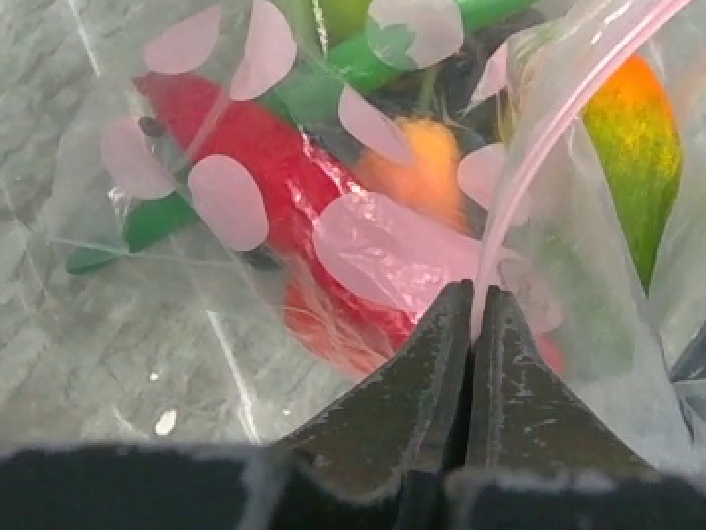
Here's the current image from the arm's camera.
Q1. How far away does the point at (390, 473) sit from the point where this was shot?
A1. About 7.4 cm

Q2. Work out which of the point at (556, 408) and the point at (78, 145) is closer to the camera.
A2. The point at (556, 408)

Q3. Distance from camera: which is greater, the point at (18, 52) or the point at (527, 505)?
A3. The point at (18, 52)

Q4. What is the direct line distance between the point at (32, 519) and the point at (556, 408)?
A4. About 6.4 cm

Q5. Please give distance of the point at (78, 145) from the point at (527, 505).
A5. About 28.1 cm

Q6. Can you tell how far the point at (32, 519) is from the camera?
A6. About 3.6 cm

Q7. Compute the depth of the point at (16, 171) in camera coordinates.
A7. About 29.0 cm

